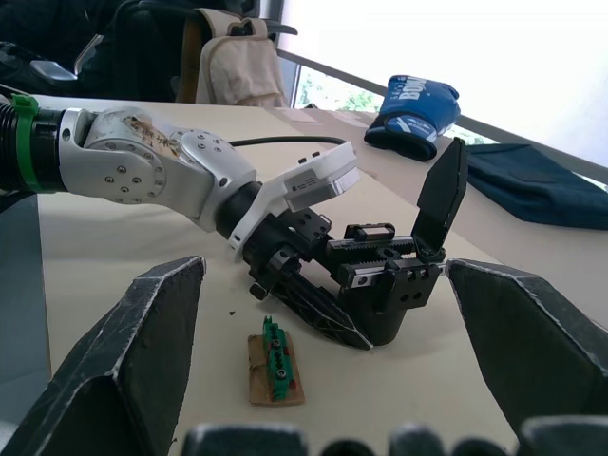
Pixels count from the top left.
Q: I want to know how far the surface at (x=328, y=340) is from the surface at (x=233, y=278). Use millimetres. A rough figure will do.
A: From the surface at (x=328, y=340) to the surface at (x=233, y=278) it is 85 millimetres.
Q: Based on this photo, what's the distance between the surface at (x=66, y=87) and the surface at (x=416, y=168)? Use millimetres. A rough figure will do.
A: Measured point to point, the surface at (x=66, y=87) and the surface at (x=416, y=168) are 1057 millimetres apart.
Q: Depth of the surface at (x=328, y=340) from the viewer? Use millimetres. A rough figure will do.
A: The camera sees the surface at (x=328, y=340) at a depth of 245 millimetres.
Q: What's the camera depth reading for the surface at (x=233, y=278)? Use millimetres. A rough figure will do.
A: The depth of the surface at (x=233, y=278) is 280 millimetres.
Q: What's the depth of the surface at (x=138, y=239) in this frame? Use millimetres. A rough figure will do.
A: The depth at the surface at (x=138, y=239) is 298 millimetres.
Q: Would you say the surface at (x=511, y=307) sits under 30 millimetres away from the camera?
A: nope
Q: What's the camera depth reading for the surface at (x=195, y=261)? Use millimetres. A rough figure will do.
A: The distance from the camera to the surface at (x=195, y=261) comes out to 97 millimetres.
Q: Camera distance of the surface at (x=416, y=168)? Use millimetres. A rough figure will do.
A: By my estimate, the surface at (x=416, y=168) is 621 millimetres from the camera.
